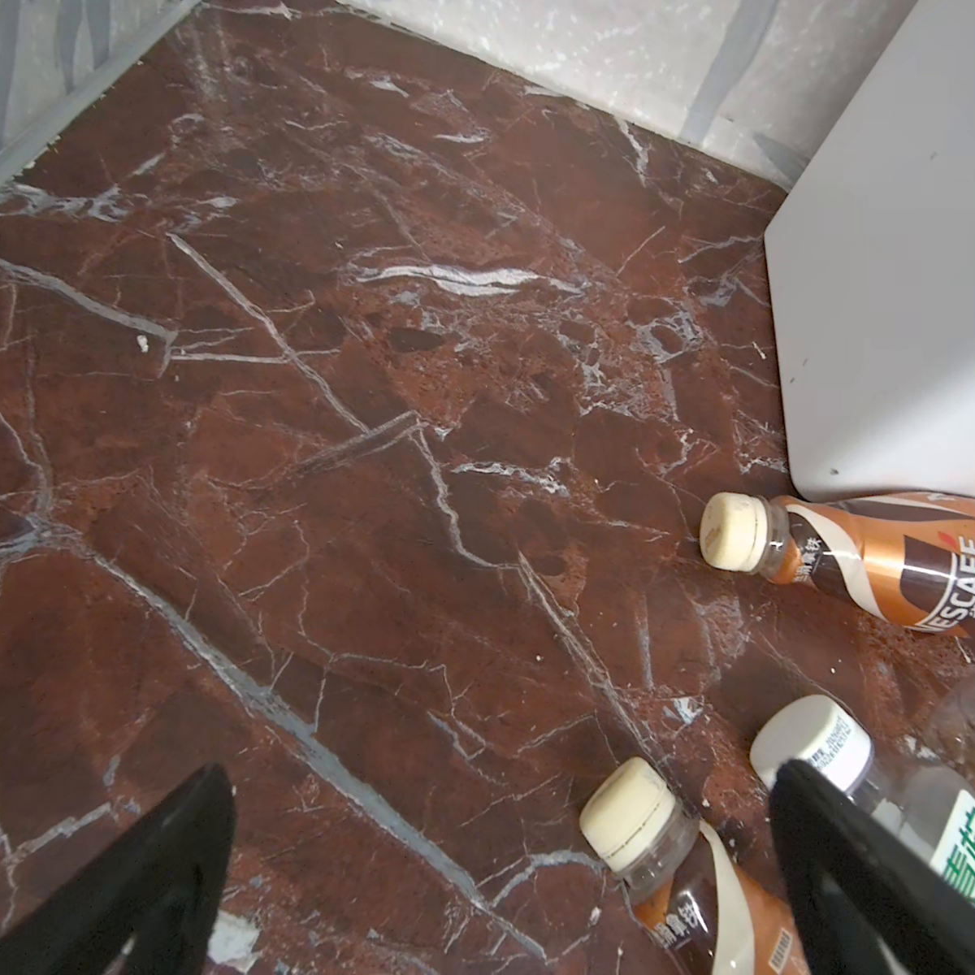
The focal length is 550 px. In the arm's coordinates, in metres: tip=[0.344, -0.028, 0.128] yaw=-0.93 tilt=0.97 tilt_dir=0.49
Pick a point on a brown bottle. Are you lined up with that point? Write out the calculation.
Brown bottle: at (725, 929)
Spot straight below the gripper: (426, 799)
Gap right in the image: about 0.088 m
Gap up in the image: about -0.033 m
Image right, in the arm's axes = (cos(yaw), sin(yaw)) = (cos(-0.93), sin(-0.93)) = (0.598, -0.802)
Image up, in the arm's axes = (-sin(yaw), cos(yaw)) = (0.802, 0.598)
Move = gap right * image right + gap up * image up = 0.088 * (0.598, -0.802) + (-0.033) * (0.802, 0.598) = (0.026, -0.090) m
Target = tip + move = (0.344, -0.028) + (0.026, -0.090) = (0.370, -0.118) m
Distance to move = sqrt(0.026^2 + (-0.090)^2) = 0.094 m
Lined up (within 0.02 m)? 0.094 >= 0.02, so no
